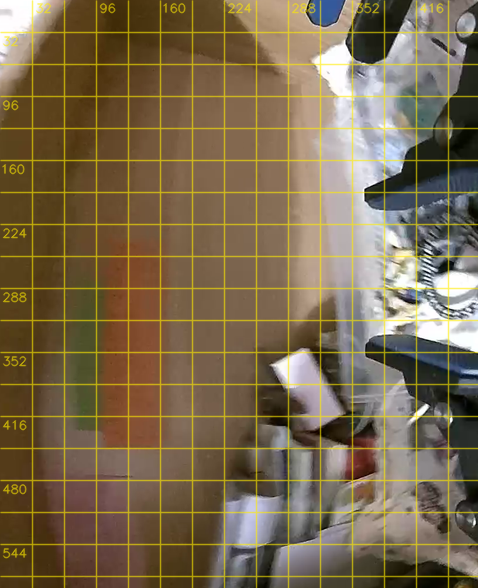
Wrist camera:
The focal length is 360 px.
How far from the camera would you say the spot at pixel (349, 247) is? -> 32.5 centimetres
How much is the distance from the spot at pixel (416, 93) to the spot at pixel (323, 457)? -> 29.2 centimetres
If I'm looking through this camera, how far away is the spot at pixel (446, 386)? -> 7.2 centimetres
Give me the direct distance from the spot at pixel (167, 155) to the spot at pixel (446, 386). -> 40.5 centimetres
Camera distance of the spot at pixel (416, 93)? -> 20.8 centimetres
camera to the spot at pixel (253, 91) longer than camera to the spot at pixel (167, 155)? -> yes
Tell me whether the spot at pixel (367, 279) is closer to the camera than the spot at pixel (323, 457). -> no
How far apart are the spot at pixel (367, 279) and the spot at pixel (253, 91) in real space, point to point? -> 33.6 centimetres
